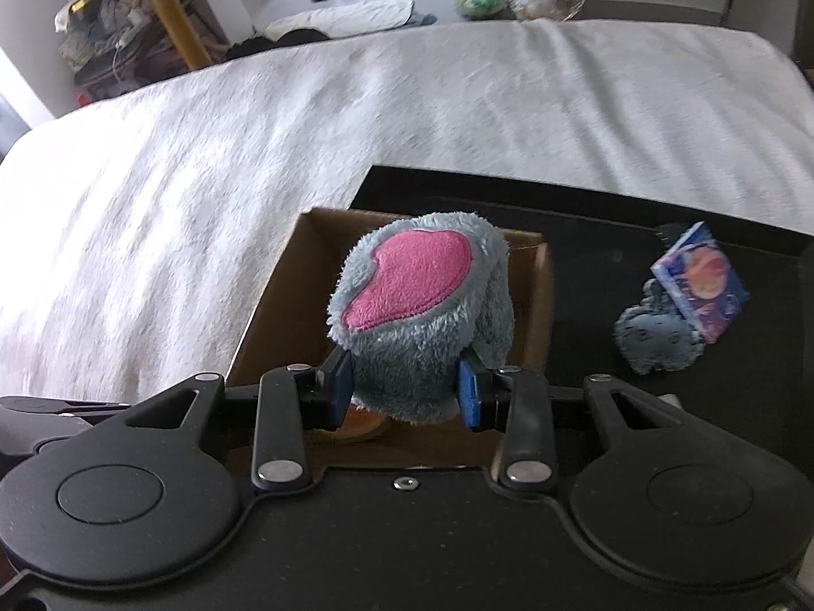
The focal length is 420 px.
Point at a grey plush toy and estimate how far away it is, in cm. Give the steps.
Position in the image: (421, 292)
Opposite edges: (413, 218), (428, 423)
Size in pixels = √((428 − 413)² + (423 − 218)²) = 206 px
Actual size ≈ 6.2 cm
Distance = focal length × actual size ÷ size in pixels = 420 × 6.2 ÷ 206 = 12.6 cm
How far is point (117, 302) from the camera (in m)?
0.386
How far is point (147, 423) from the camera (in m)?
0.067
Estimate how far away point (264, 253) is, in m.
0.373
